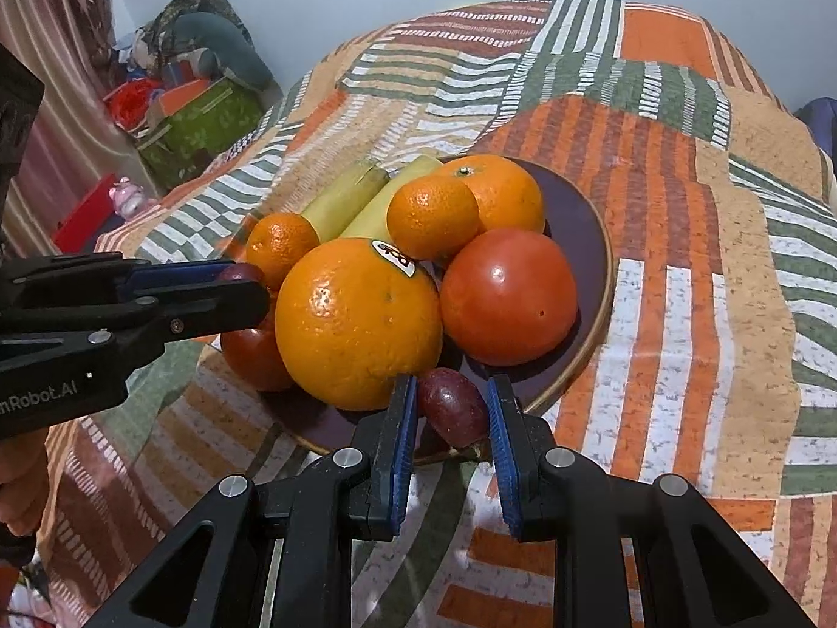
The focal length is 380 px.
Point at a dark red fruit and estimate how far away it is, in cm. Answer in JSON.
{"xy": [450, 402], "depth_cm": 11.1}
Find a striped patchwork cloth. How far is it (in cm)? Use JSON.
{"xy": [754, 366], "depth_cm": 10.6}
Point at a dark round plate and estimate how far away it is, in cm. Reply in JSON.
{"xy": [325, 429], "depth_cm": 14.3}
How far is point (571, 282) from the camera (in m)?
0.128
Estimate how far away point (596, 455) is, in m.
0.116
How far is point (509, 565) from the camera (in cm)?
10.0
